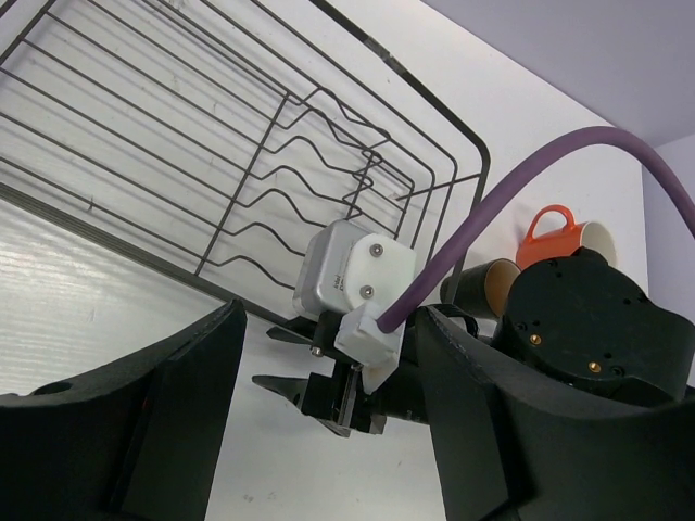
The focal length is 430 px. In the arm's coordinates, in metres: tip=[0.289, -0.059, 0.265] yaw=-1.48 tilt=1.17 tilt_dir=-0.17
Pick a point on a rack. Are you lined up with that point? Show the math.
Rack: at (175, 132)
Where the gripper would land if lowered straight down: (186, 336)
Error right in the image ~ -0.028 m
Error up in the image ~ 0.181 m
Image right, in the arm's axes = (cos(yaw), sin(yaw)) = (cos(-1.48), sin(-1.48)) = (0.091, -0.996)
Image up, in the arm's axes = (-sin(yaw), cos(yaw)) = (0.996, 0.091)
Move = error right * image right + error up * image up = -0.028 * (0.091, -0.996) + 0.181 * (0.996, 0.091) = (0.178, 0.044) m
Goal = tip + move = (0.289, -0.059) + (0.178, 0.044) = (0.467, -0.015) m
Distance to move = sqrt(0.178**2 + 0.044**2) = 0.183 m
Lined up (within 0.02 m)? 0.183 >= 0.02, so no
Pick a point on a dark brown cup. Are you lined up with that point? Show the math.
Dark brown cup: at (483, 288)
Where the gripper would land if lowered straight down: (186, 336)
Error right in the image ~ 0.277 m
Error up in the image ~ 0.056 m
Image right, in the arm's axes = (cos(yaw), sin(yaw)) = (cos(-1.48), sin(-1.48)) = (0.091, -0.996)
Image up, in the arm's axes = (-sin(yaw), cos(yaw)) = (0.996, 0.091)
Move = error right * image right + error up * image up = 0.277 * (0.091, -0.996) + 0.056 * (0.996, 0.091) = (0.081, -0.271) m
Goal = tip + move = (0.289, -0.059) + (0.081, -0.271) = (0.370, -0.330) m
Distance to move = sqrt(0.081**2 + (-0.271)**2) = 0.283 m
Lined up (within 0.02 m)? 0.283 >= 0.02, so no
